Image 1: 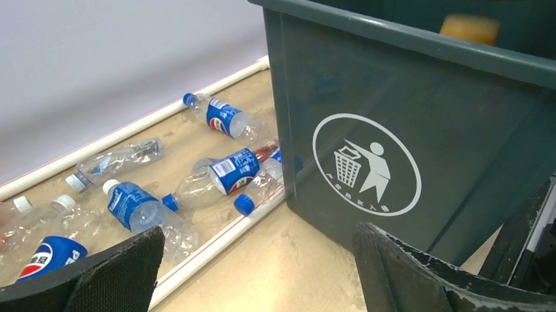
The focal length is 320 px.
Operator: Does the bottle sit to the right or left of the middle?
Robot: left
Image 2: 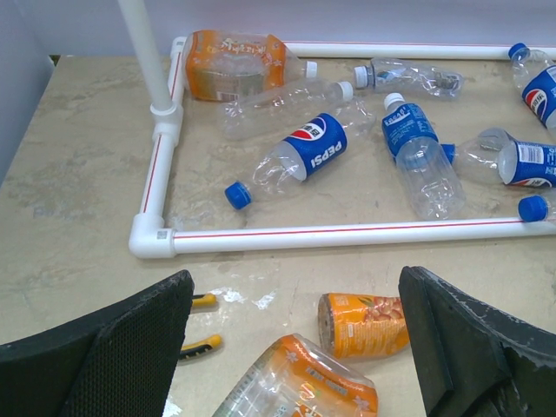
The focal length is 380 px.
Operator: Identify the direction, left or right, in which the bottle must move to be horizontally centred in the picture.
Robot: left
